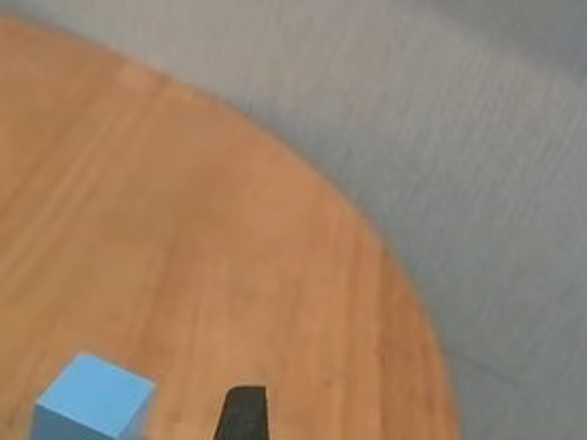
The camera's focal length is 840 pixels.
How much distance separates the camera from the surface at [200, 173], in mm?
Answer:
About 505 mm from the camera.
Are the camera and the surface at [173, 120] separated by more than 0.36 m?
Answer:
yes
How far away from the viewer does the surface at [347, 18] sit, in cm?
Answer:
It's about 54.1 cm away.
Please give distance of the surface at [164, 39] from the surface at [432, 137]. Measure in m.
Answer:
It comes to 0.200 m.
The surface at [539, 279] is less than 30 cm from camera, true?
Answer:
no
